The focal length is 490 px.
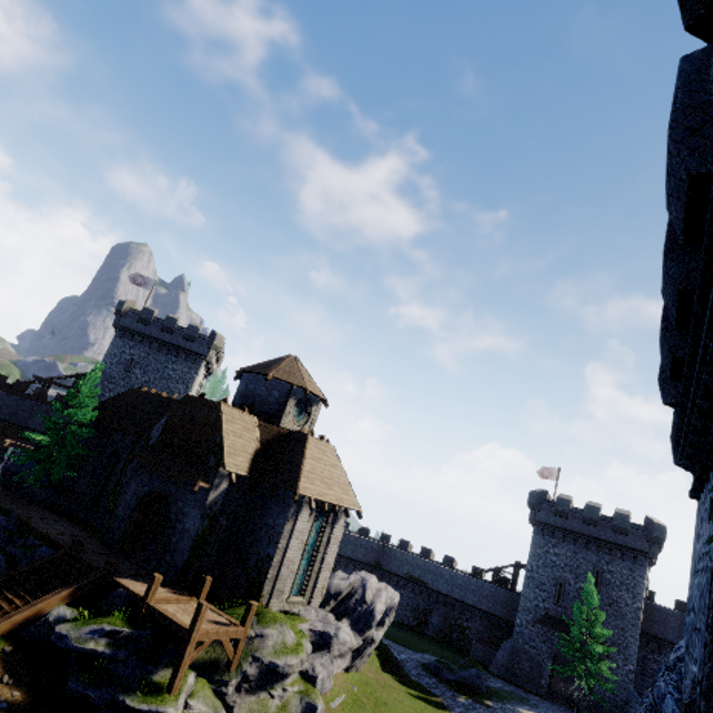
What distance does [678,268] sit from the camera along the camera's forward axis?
7.29 meters

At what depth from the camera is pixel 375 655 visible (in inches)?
1409

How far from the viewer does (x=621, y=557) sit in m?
45.1

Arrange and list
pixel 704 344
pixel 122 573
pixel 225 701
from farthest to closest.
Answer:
1. pixel 122 573
2. pixel 225 701
3. pixel 704 344

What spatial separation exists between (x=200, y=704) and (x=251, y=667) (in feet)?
8.33

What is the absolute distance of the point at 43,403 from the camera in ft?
172

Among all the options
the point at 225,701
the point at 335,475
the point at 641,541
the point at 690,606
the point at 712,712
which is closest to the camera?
the point at 712,712

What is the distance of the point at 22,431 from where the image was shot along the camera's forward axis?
168 ft

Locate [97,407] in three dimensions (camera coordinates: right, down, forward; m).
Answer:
(-19.61, 3.86, 37.28)

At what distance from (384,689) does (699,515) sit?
2866 cm

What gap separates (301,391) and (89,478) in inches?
646

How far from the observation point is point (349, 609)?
97.7 feet

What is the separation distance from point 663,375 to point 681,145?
8.14 m

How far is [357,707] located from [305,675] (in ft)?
15.0

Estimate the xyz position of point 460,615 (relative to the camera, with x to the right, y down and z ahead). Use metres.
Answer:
(10.99, 27.48, 53.02)

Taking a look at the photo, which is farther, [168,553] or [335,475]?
[335,475]

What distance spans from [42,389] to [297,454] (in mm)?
39299

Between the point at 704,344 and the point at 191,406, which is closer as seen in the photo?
the point at 704,344

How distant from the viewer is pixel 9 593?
20972 mm

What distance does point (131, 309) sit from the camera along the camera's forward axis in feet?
176

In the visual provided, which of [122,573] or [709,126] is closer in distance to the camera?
[709,126]

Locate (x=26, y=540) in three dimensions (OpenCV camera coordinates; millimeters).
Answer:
(-16233, 9010, 24415)

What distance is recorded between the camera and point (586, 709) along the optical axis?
139 ft
